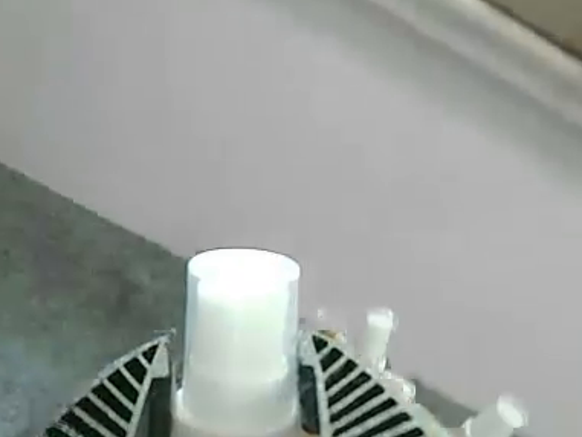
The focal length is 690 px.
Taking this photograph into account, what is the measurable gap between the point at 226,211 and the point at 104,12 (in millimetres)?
199

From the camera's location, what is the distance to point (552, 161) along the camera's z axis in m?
0.576

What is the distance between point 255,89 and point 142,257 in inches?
7.21

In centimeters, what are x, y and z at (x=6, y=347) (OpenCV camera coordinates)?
(-19.5, 8.8, 45.4)

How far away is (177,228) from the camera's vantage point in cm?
64.3

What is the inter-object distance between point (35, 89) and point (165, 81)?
0.396 ft

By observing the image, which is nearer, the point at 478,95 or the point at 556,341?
the point at 478,95

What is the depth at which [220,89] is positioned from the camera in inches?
23.04

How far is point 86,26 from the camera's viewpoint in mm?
577

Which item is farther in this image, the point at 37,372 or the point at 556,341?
the point at 556,341

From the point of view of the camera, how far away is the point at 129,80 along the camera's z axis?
1.939 ft

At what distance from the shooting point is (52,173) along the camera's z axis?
0.637 m

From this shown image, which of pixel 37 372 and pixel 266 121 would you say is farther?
pixel 266 121

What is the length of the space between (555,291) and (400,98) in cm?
21.6

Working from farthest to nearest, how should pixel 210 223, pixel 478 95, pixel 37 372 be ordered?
pixel 210 223, pixel 478 95, pixel 37 372

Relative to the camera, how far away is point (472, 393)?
0.673m

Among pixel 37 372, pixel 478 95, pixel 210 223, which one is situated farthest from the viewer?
pixel 210 223

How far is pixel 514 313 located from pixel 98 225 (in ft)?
1.260

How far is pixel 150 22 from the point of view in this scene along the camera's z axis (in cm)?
57.0

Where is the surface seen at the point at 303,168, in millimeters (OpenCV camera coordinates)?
(10, -43, 604)

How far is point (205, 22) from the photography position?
0.565 m

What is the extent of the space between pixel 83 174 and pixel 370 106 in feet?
0.881

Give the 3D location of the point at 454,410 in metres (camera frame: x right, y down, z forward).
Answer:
(0.156, 0.184, 0.673)
